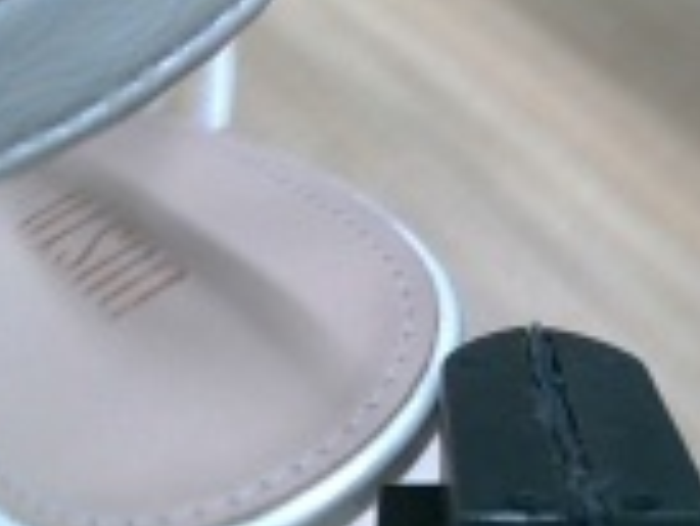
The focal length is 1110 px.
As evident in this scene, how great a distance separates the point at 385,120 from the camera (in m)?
0.214

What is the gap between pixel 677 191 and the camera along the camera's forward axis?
7.67 inches

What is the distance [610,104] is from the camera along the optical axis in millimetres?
210

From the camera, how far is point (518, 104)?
21.3 cm

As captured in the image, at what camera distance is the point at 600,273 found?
185 mm
